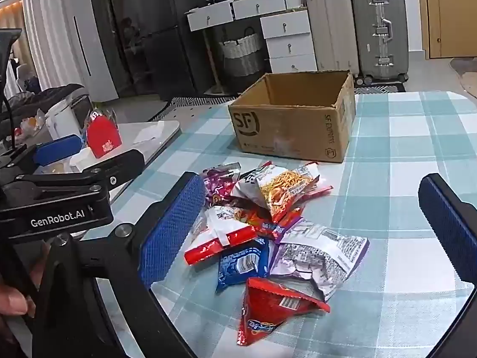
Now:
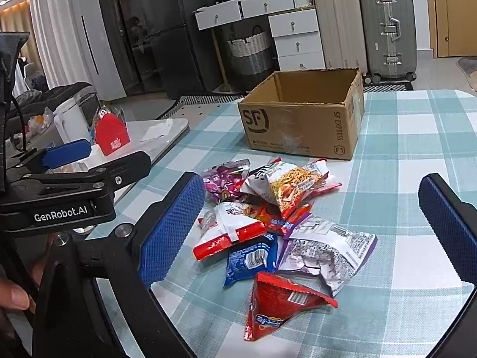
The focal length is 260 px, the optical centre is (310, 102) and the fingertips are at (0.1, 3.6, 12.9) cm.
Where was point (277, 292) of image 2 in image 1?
[268, 297]
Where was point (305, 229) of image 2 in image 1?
[296, 233]
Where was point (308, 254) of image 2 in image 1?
[299, 259]
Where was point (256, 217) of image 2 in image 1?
[247, 221]
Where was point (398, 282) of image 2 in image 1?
[391, 286]
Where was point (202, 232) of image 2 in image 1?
[193, 236]
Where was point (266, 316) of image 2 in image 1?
[258, 321]
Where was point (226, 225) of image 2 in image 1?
[217, 230]
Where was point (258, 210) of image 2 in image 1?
[249, 214]
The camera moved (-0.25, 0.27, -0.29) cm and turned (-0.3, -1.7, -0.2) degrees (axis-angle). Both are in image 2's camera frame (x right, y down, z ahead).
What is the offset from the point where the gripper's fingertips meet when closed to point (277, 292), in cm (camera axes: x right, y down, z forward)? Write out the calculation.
In image 1: (268, 297)
Lens distortion: too large to triangulate
Estimated depth ~ 18.3 cm
Right of the camera ~ -2.9 cm
Down from the camera ~ 16.8 cm
From the fingertips = (right, down, depth) - fingertips = (-2.9, 16.8, 18.3) - (0.1, 3.6, 12.9) = (-3.0, 13.2, 5.4) cm
If I closed now, would that point be between the fingertips? no
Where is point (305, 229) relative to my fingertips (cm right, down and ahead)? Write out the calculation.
In image 1: (296, 233)
Lens distortion: too large to triangulate
Estimated depth ~ 28.3 cm
Right of the camera ~ -0.6 cm
Down from the camera ~ 15.2 cm
From the fingertips = (right, down, depth) - fingertips = (-0.6, 15.2, 28.3) - (0.1, 3.6, 12.9) = (-0.7, 11.6, 15.4) cm
If I closed now, would that point be between the fingertips? no
